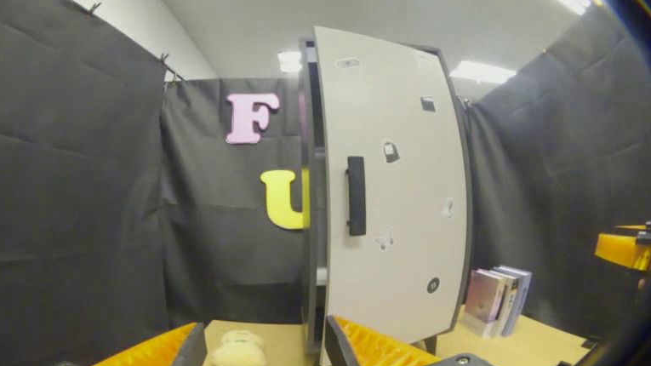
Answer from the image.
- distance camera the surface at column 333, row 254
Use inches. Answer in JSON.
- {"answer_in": 18.6}
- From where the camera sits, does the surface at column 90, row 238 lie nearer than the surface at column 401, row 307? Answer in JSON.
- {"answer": false}
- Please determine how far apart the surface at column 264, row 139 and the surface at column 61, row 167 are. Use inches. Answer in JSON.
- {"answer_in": 41.1}
